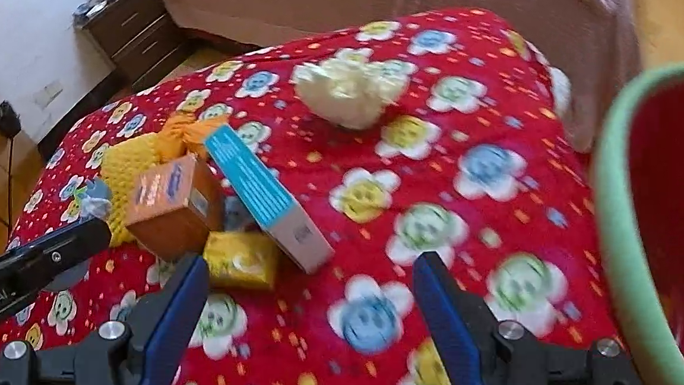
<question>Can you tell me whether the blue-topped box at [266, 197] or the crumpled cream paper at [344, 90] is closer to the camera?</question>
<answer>The blue-topped box</answer>
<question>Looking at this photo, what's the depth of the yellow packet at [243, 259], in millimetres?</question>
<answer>Roughly 187mm</answer>
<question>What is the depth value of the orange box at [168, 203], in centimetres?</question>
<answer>Roughly 19.6cm</answer>
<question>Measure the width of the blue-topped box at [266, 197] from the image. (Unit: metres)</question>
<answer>Roughly 0.020m</answer>
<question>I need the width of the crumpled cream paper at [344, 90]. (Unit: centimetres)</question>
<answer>Roughly 4.4cm</answer>
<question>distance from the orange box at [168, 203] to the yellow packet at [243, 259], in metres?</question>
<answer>Roughly 0.054m</answer>
